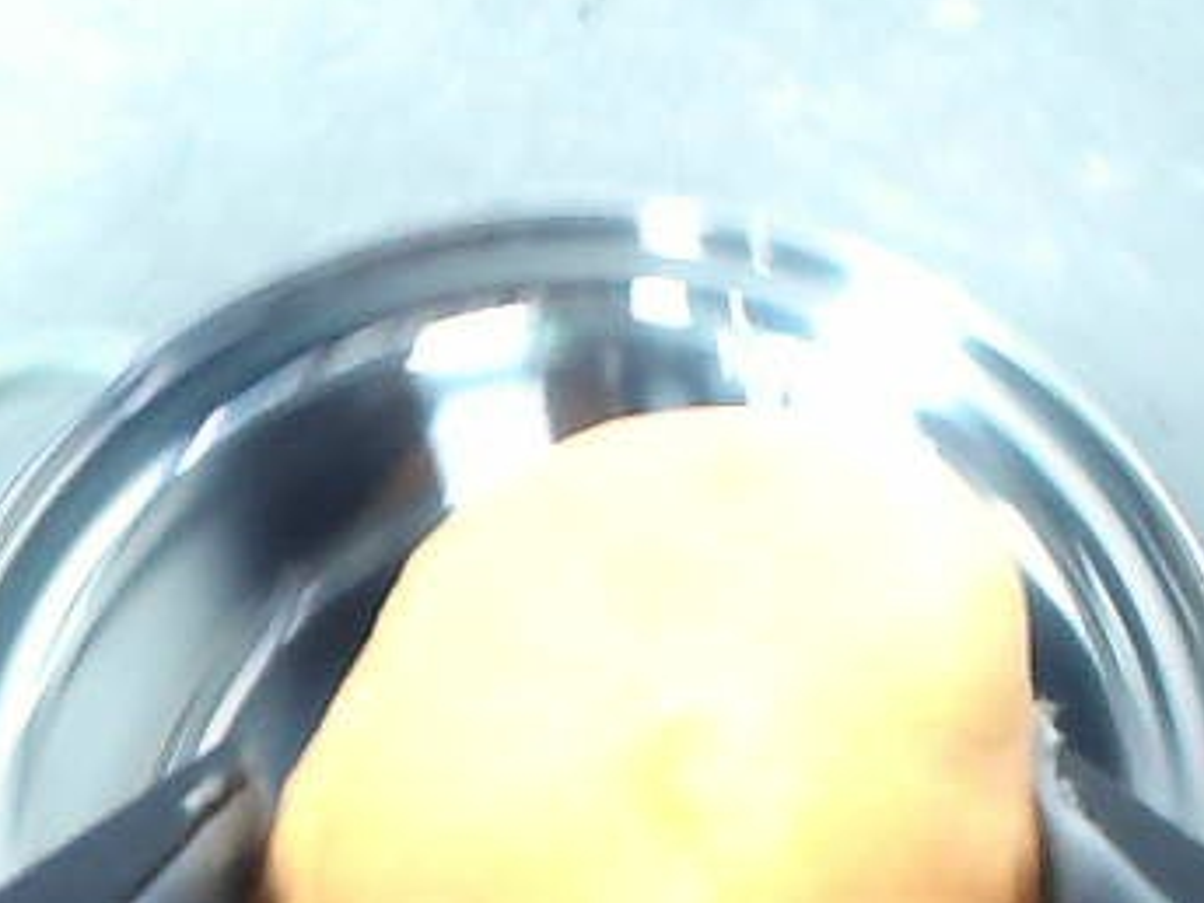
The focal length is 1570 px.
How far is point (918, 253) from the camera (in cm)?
46.6
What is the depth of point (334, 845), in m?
0.105
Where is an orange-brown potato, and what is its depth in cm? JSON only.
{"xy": [656, 862], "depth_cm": 9.5}
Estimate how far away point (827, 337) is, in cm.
29.8
